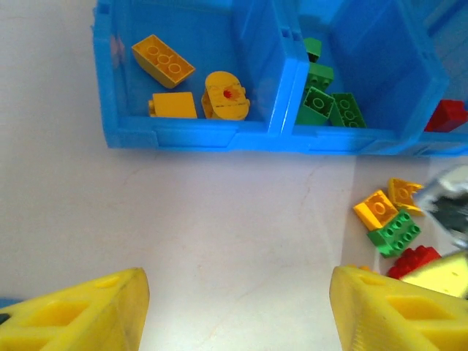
Q1. Locate the green brick seen at (390, 239) first; is the yellow lego seen at (164, 65) on its left or right side in the image? Return JSON.
A1. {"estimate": "left"}

Q2. Gripper should back off from the yellow lego seen at (164, 65). Down or up in the image? Return JSON.
A2. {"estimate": "down"}

Q3. Toward the yellow lego seen at (164, 65) in the image: is the green brick seen at (390, 239) moved up or down? Return JSON.
A3. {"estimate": "up"}

Q4. Does forward motion of 200 millimetres put the gripper's fingertips on the near side of the point level with the green brick seen at (390, 239)? Return JSON.
A4. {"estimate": false}

